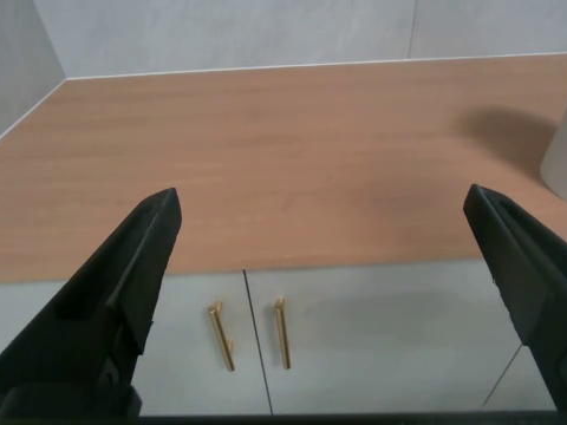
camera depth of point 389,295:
46.8 cm.
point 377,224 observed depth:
43.6 cm.
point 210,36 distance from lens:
84.3 cm.
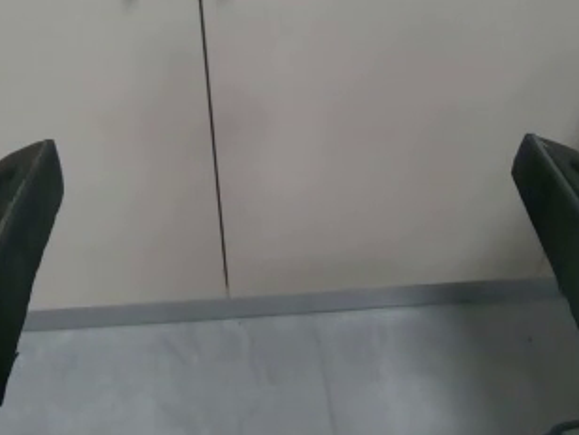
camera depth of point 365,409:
82.8 cm.
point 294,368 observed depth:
87.7 cm.
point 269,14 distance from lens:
53.8 cm.
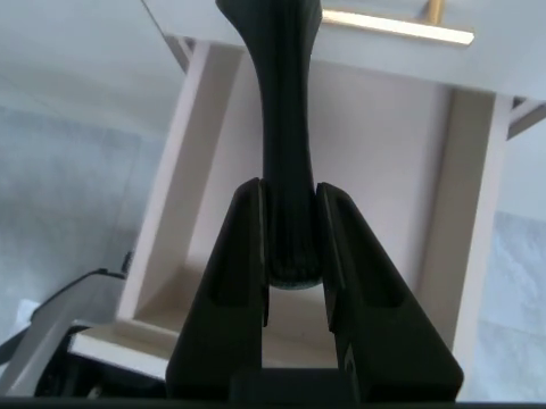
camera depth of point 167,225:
43.4 cm.
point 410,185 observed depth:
53.6 cm.
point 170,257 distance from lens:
46.0 cm.
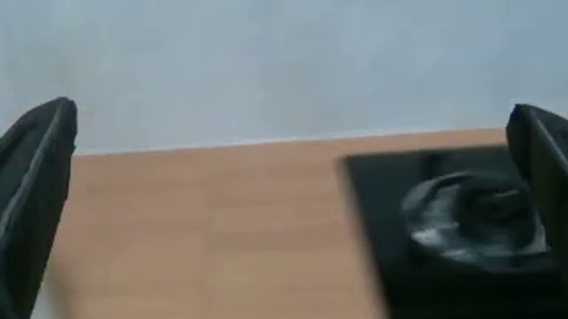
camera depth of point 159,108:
92.0 cm.
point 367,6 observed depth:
85.6 cm.
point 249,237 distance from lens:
73.0 cm.
